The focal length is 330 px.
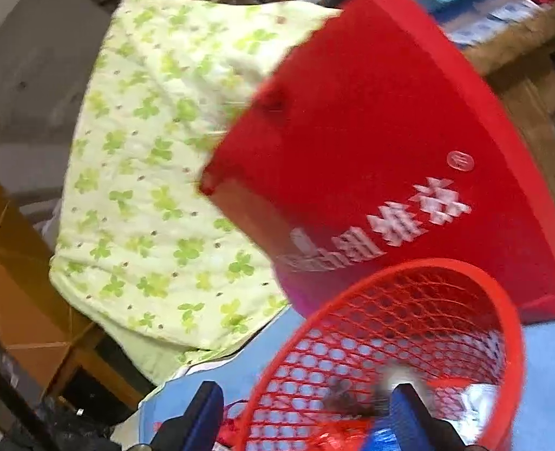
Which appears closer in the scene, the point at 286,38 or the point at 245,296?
the point at 286,38

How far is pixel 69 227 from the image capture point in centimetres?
125.7

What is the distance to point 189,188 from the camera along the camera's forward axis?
46.11 inches

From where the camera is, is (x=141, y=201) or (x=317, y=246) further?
(x=141, y=201)

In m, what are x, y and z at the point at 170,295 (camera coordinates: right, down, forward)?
(-0.400, 0.247, 1.168)

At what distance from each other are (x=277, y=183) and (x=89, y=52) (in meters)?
3.434

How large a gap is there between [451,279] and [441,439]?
0.178 metres

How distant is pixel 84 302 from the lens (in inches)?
46.67

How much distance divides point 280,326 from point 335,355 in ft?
1.652

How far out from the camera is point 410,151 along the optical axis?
8.59 inches

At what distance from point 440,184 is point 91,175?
1.348 metres

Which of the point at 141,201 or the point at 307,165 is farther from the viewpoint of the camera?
the point at 141,201

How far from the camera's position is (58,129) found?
2.950m

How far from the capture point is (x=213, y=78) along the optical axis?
2.482 ft

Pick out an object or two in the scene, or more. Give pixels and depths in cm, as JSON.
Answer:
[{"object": "red basket", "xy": [507, 318], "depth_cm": 14.4}]

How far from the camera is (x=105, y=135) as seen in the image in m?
1.193

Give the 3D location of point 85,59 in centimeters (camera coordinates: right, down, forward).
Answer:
(-188.7, -176.6, 261.3)

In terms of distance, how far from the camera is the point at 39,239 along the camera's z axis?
4.475 ft
